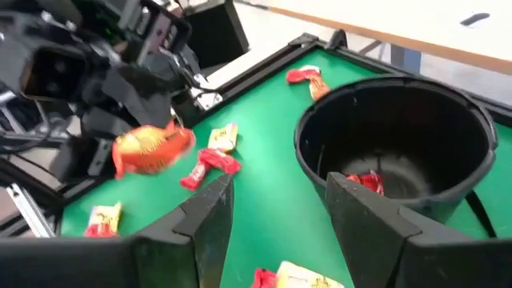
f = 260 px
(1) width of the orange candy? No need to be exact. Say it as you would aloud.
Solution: Thirty-one millimetres
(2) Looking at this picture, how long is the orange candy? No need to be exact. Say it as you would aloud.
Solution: Fifty-five millimetres
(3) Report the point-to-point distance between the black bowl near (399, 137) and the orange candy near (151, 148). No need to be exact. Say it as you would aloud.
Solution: Three hundred eighteen millimetres
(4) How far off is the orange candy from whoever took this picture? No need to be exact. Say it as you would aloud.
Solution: One hundred sixty-six millimetres
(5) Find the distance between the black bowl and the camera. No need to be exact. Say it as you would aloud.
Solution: Three hundred forty-seven millimetres
